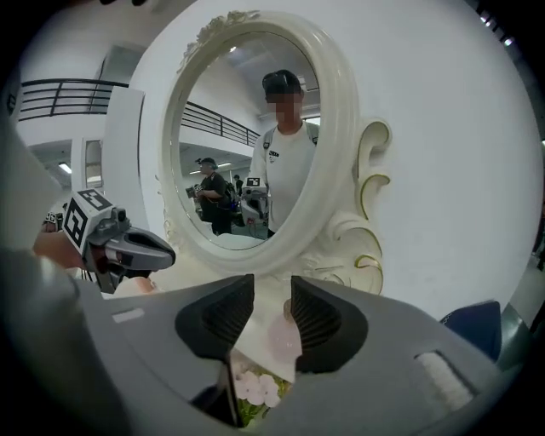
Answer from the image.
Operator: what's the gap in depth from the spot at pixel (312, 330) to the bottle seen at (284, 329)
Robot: 12.9 centimeters
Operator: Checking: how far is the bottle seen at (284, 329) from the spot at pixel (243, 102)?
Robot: 561.0 centimeters
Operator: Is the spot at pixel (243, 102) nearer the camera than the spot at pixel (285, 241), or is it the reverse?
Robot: the spot at pixel (285, 241)
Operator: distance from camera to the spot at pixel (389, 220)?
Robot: 13.2 centimeters
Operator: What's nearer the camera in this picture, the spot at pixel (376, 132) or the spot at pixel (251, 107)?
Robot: the spot at pixel (376, 132)
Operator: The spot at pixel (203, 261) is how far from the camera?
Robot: 32.4 centimeters
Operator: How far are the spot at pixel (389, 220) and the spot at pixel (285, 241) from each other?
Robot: 14.8 centimeters
